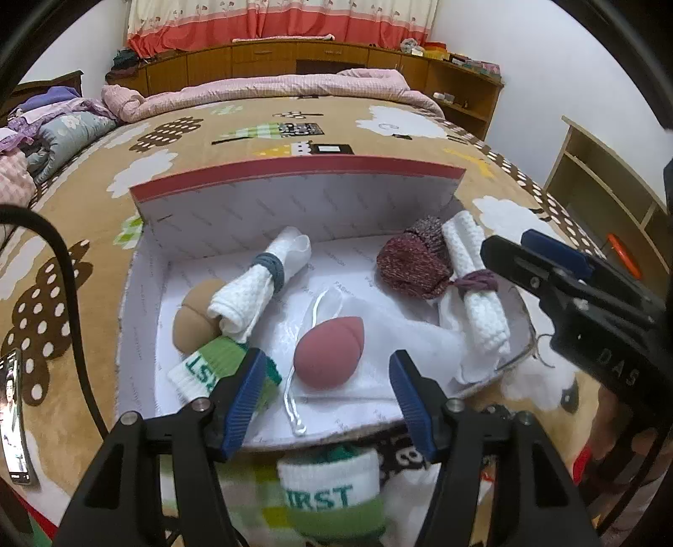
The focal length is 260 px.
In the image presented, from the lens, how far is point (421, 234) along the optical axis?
19.2cm

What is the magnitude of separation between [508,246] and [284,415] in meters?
0.16

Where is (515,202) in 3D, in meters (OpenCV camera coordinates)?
(0.353, -0.159, 0.363)

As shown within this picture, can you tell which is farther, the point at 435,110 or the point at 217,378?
the point at 435,110

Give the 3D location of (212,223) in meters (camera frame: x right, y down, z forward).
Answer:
(-0.092, -0.052, 0.191)

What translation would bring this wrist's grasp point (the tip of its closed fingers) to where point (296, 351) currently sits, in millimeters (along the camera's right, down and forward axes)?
(-17, 2, 17)

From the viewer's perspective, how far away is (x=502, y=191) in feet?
1.25

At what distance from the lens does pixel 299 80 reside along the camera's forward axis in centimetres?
74.9

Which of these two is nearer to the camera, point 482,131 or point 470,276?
point 470,276

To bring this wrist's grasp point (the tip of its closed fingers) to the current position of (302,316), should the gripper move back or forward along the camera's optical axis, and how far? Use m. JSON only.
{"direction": "forward", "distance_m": 0.062}

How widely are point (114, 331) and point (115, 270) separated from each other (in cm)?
8.3

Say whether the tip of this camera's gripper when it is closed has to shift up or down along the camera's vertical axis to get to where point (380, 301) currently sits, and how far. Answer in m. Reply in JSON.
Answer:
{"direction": "up", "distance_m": 0.024}

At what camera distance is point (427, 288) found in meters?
0.18

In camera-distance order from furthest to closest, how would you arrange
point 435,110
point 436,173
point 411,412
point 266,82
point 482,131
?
point 482,131 → point 435,110 → point 266,82 → point 436,173 → point 411,412

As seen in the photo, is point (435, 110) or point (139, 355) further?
point (435, 110)

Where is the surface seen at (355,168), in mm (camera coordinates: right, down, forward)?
(22, -89, 176)

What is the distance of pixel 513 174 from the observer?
0.47m

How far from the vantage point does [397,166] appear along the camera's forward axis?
0.587 feet

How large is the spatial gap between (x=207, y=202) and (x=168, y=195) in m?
0.03

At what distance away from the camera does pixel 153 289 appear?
0.18 meters

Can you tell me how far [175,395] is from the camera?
0.15 metres

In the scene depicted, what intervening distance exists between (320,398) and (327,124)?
57.3 centimetres

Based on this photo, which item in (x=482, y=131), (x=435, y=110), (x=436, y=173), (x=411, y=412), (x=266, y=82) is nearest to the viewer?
(x=411, y=412)

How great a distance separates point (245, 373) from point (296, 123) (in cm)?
58.7

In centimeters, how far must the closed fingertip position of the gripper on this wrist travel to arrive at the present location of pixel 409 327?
6.5

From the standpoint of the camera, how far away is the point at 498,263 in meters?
0.11

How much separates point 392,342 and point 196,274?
0.564ft
